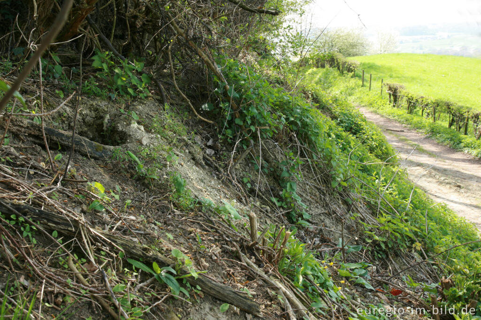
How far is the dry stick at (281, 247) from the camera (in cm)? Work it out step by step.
Edge pixels: (289, 231), (275, 263)
Physical size ≈ 33.9 cm
Size in pixels = √((289 - 275)² + (263 - 231)²) = 35 px
Focal length ≈ 310 px
Depth = focal length × physical size / size in pixels = 310 × 33.9 / 35 = 300.3 cm
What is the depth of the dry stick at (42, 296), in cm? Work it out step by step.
Edge pixels: (43, 279), (38, 318)
Physical size ≈ 21.3 cm
Size in pixels = √((43 - 38)² + (318 - 279)²) = 39 px
Depth = focal length × physical size / size in pixels = 310 × 21.3 / 39 = 169.3 cm
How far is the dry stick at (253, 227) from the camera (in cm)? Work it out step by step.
Edge pixels: (251, 211), (254, 243)
Physical size ≈ 29.5 cm
Size in pixels = √((254 - 251)² + (243 - 211)²) = 32 px
Depth = focal length × physical size / size in pixels = 310 × 29.5 / 32 = 285.8 cm
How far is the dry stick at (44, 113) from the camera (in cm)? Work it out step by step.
Edge pixels: (10, 115), (75, 93)
Physical size ≈ 40.1 cm
Size in pixels = √((75 - 10)² + (115 - 93)²) = 69 px
Depth = focal length × physical size / size in pixels = 310 × 40.1 / 69 = 180.2 cm
